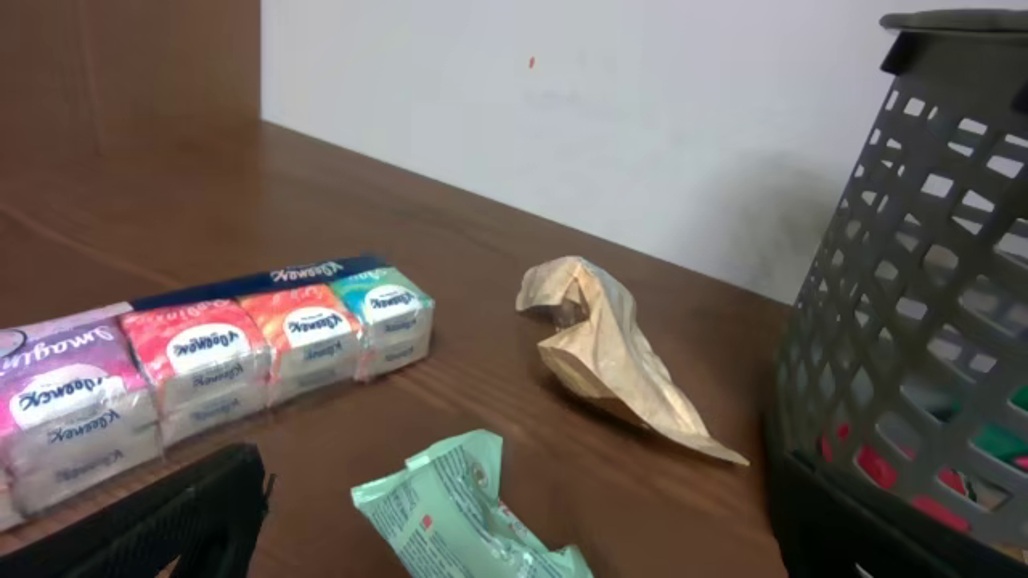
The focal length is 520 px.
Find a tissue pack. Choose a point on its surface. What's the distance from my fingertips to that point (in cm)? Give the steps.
Where the fingertips would meet: at (512, 474), depth ≈ 9.5 cm
Tissue pack: at (309, 326), depth ≈ 29.4 cm
Forward = object depth - fingertip depth = 29.4 - 9.5 = 19.9 cm
Right of the fingertips ≈ -11.7 cm
Down from the fingertips ≈ -1.3 cm
Total distance = √(forward² + right² + down²) = √(19.9² + (-11.7)² + (-1.3)²) = 23.1 cm
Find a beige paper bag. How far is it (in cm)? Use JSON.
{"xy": [601, 358], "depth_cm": 34.3}
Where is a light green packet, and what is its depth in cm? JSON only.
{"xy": [434, 508], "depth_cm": 23.5}
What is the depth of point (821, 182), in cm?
53.1
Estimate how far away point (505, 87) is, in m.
0.588
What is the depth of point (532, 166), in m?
0.620
